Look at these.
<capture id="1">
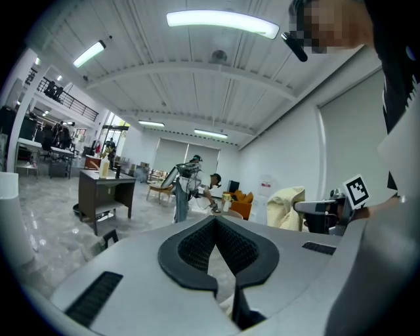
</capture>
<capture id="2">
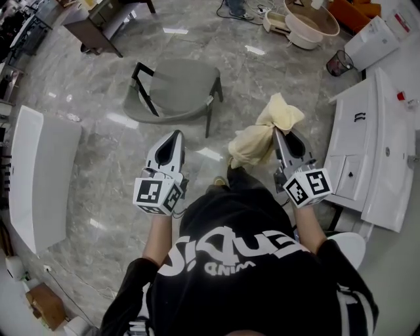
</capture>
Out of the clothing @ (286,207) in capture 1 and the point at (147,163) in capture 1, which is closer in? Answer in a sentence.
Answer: The nearer one is the clothing @ (286,207) in capture 1.
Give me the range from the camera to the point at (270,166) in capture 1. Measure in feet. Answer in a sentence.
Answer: It's roughly 7.6 ft from the lens.
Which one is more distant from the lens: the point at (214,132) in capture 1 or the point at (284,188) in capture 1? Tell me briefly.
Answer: Looks like the point at (214,132) in capture 1.
